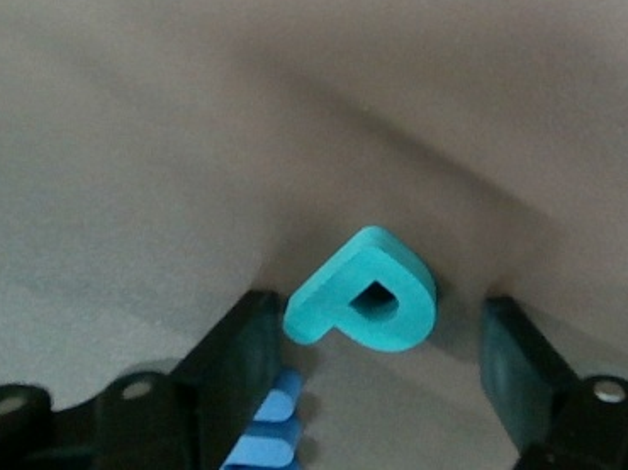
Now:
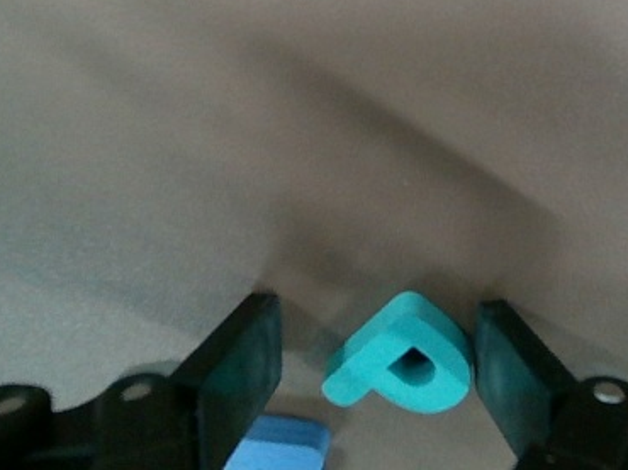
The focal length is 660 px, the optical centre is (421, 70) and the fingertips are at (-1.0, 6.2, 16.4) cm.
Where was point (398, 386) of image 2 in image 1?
[360, 322]
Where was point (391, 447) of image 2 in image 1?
[363, 393]
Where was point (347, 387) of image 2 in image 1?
[308, 324]
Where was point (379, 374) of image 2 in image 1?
[340, 310]
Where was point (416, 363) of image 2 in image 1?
[382, 302]
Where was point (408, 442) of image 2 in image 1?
[379, 387]
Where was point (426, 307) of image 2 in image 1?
[389, 240]
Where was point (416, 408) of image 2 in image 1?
[380, 346]
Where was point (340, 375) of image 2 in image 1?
[300, 311]
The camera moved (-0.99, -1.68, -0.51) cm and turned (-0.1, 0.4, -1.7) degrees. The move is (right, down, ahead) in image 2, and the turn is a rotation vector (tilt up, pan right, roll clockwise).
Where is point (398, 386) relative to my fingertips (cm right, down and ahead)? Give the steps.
In image 1: (360, 322)
Lens distortion: small
Corrected for the turn = (360, 322) rotated by (0.1, -0.4, 1.7) degrees = (348, 319)
Disparity in y = 319 - 386 = -67 px
Pixels from centre = 319 - 70 = 249 px
Depth = (focal length × move down - pixels from centre × move ahead) / disparity = (660 × (-1.68) - 249 × (-0.51)) / (-67) = (-1108.8 - (-126.99)) / (-67) = -981.81 / (-67) = 14.7 cm
Right of the camera = (x - centre x) × depth / focal length = (398 - 421) × 14.7 / 660 = -0.5 cm
Down from the camera = (y - centre y) × depth / focal length = (386 - 70) × 14.7 / 660 = 7.0 cm
Offset = (right, down, depth) - fingertips = (-0.5, 7.0, 14.7) - (-1.0, 6.2, 16.4) = (0.5, 0.8, -1.7) cm
Between the fingers? yes
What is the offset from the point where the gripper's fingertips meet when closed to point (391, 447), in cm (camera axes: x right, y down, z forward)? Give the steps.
In image 1: (363, 393)
Lens distortion: small
Corrected for the turn = (363, 393) rotated by (0.1, -0.4, 1.7) degrees = (349, 390)
Disparity in y = 390 - 447 = -57 px
Pixels from centre = 390 - 70 = 320 px
Depth = (focal length × move down - pixels from centre × move ahead) / disparity = (660 × (-1.68) - 320 × (-0.51)) / (-57) = (-1108.8 - (-163.2)) / (-57) = -945.6 / (-57) = 16.6 cm
Right of the camera = (x - centre x) × depth / focal length = (391 - 421) × 16.6 / 660 = -0.8 cm
Down from the camera = (y - centre y) × depth / focal length = (447 - 70) × 16.6 / 660 = 9.5 cm
Offset = (right, down, depth) - fingertips = (-0.8, 9.5, 16.6) - (-1.0, 6.2, 16.4) = (0.2, 3.3, 0.2) cm
Between the fingers? no
